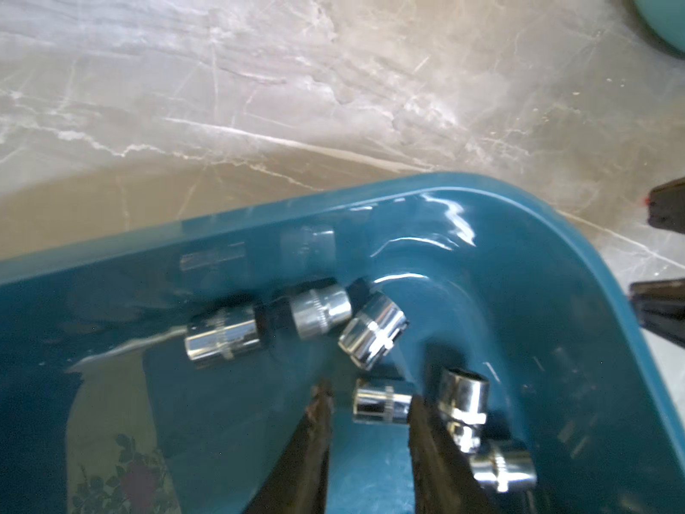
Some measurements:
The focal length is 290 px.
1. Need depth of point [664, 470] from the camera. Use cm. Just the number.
6.8
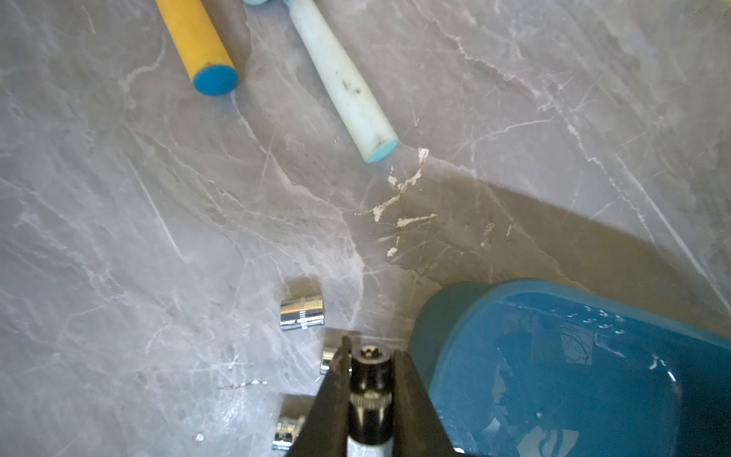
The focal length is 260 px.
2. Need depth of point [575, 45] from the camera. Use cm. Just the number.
20.5
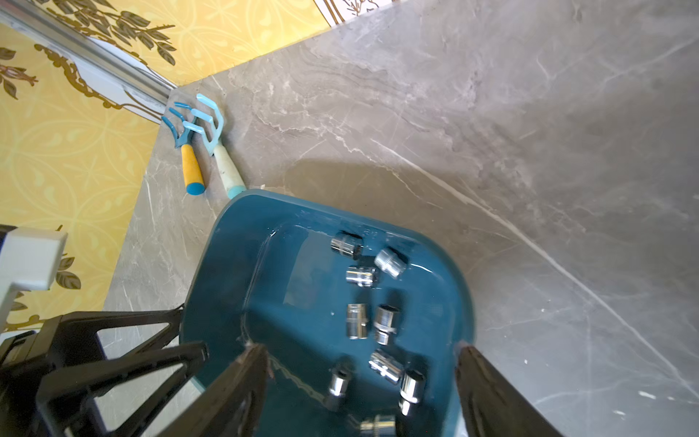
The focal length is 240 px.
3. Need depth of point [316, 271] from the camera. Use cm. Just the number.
25.8
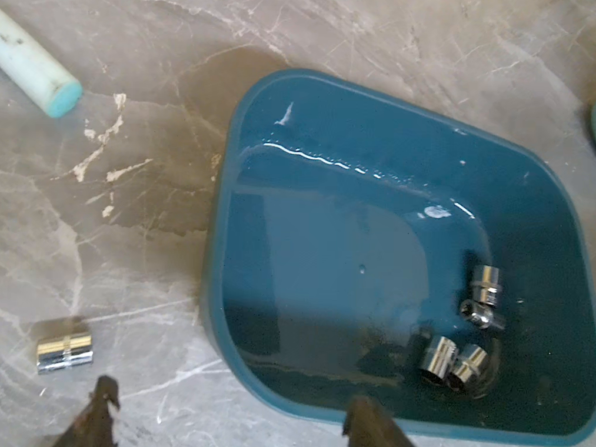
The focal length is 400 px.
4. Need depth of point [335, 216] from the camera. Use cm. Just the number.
28.1
